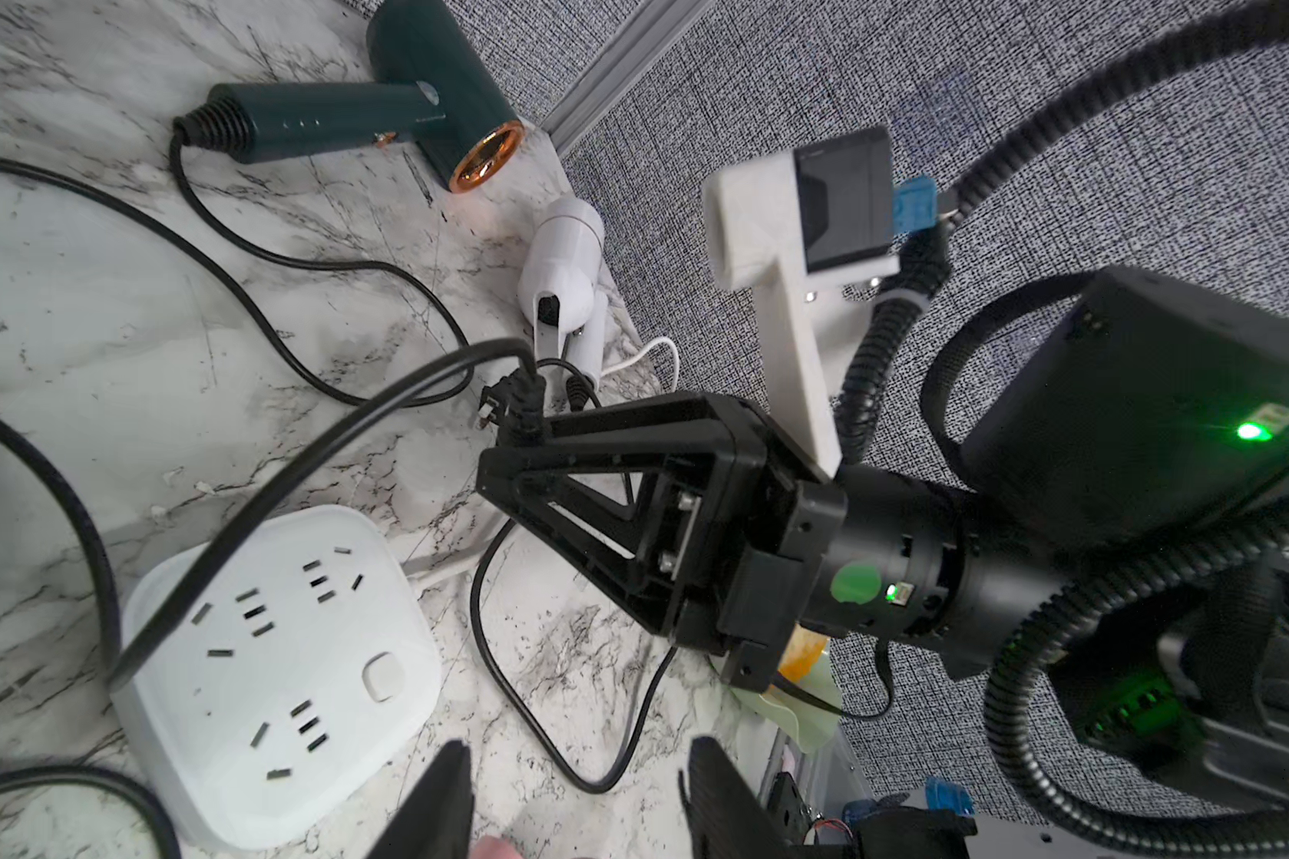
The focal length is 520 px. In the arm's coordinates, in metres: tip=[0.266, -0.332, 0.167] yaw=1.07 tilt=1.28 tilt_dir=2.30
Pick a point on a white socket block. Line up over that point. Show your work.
White socket block: at (287, 688)
Where the gripper would land: (270, 815)
Error right in the picture: about -0.007 m, ignoring height (the point only appears right of the landing spot because of the viewpoint)
Error up in the picture: about 0.034 m
Picture right, in the arm's axes = (cos(yaw), sin(yaw)) = (cos(1.07), sin(1.07)) = (0.480, 0.877)
Picture up, in the arm's axes = (-sin(yaw), cos(yaw)) = (-0.877, 0.480)
Move = error right * picture right + error up * picture up = -0.007 * (0.480, 0.877) + 0.034 * (-0.877, 0.480) = (-0.033, 0.010) m
New position = tip + move = (0.266, -0.332) + (-0.033, 0.010) = (0.233, -0.322) m
Length of the move = sqrt((-0.033)^2 + 0.010^2) = 0.034 m
Lined up already (within 0.02 m)? 0.034 >= 0.02, so no
